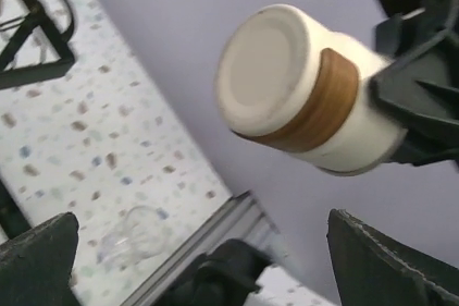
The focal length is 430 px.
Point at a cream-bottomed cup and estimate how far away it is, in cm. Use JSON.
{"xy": [293, 77], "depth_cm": 18.4}
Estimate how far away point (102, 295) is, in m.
0.506
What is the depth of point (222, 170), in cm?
81.0
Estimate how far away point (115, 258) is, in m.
0.539
